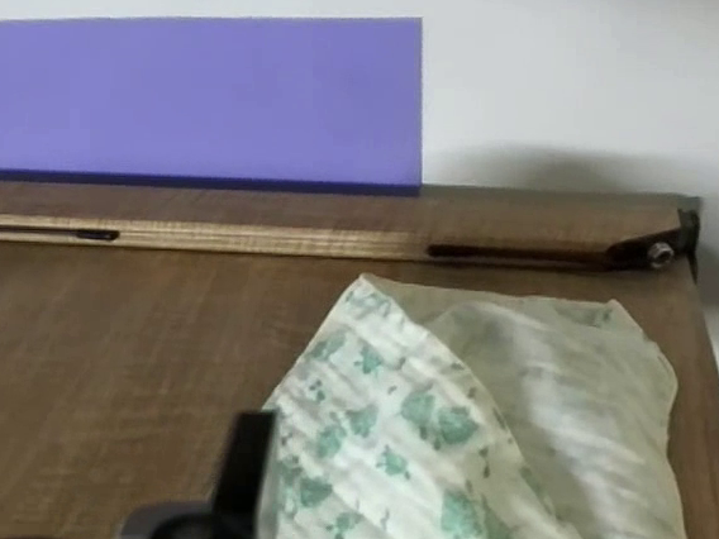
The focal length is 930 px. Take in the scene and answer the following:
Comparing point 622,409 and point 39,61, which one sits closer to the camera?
point 622,409

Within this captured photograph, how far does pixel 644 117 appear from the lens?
46.2 cm

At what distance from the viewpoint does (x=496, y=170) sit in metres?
0.476

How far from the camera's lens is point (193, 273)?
1.447 ft

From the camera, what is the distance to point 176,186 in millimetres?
499

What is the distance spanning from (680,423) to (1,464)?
0.821 feet

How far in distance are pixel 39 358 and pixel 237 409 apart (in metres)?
0.093

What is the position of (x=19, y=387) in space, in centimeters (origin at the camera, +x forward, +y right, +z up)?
(37.2, -13.7, -4.8)

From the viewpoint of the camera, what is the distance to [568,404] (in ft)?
0.991

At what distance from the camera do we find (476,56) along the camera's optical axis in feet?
1.536

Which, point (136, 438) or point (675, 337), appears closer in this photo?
point (136, 438)

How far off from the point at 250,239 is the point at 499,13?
0.537ft

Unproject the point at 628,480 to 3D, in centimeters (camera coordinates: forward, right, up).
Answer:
(28.6, 8.4, -6.6)

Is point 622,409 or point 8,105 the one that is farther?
point 8,105

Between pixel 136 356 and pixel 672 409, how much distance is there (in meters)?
0.217

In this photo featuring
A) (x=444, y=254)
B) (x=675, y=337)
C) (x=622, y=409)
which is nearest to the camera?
(x=622, y=409)

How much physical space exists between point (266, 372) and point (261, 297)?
55 millimetres

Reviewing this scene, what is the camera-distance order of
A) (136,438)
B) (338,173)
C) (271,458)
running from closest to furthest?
(271,458) → (136,438) → (338,173)

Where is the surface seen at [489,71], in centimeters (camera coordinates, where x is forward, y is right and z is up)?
(46.8, 6.4, 9.7)

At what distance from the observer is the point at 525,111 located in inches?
18.48

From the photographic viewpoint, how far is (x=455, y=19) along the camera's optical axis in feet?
1.531

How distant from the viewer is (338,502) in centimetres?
28.2
